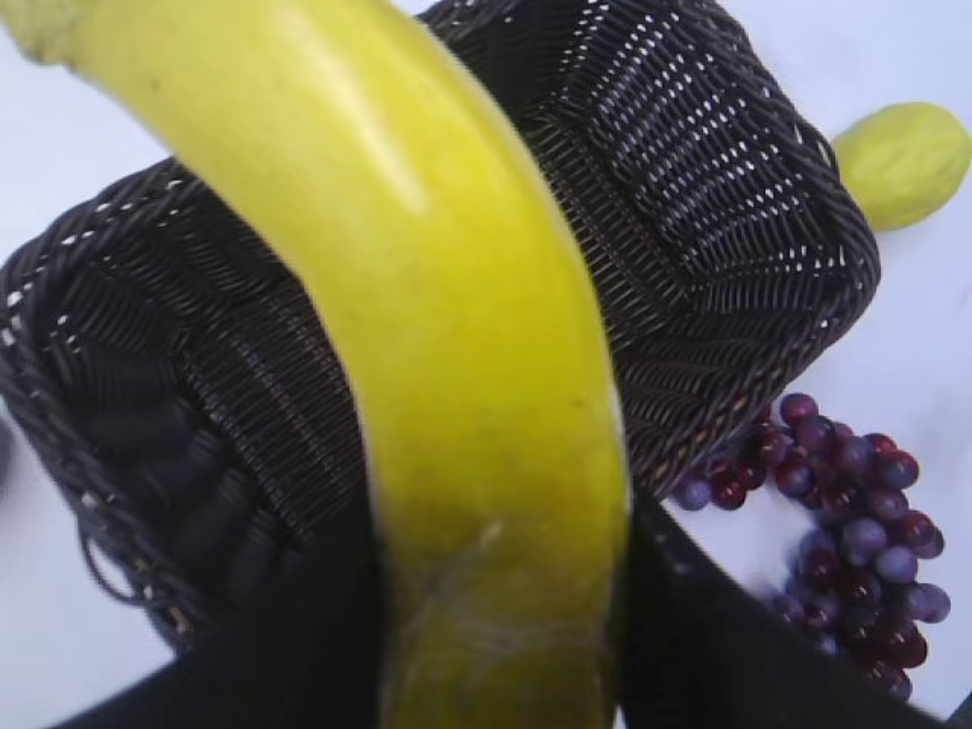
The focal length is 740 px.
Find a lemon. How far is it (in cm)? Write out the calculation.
Location: (904, 161)
Endpoints: (877, 111), (939, 209)
Apparent size = sqrt((939 - 877)^2 + (209 - 111)^2) = 116 px
Actual size: about 5.7 cm
Depth = focal length * actual size / apparent size = 740 * 5.7 / 116 = 36.4 cm
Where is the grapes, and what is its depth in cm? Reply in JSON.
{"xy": [851, 532], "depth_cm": 36.1}
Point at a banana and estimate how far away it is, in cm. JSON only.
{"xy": [457, 350], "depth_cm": 8.4}
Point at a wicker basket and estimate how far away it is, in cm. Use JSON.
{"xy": [744, 274], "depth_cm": 35.0}
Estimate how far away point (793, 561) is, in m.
0.381
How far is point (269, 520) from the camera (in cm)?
32.5
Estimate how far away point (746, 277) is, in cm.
34.8
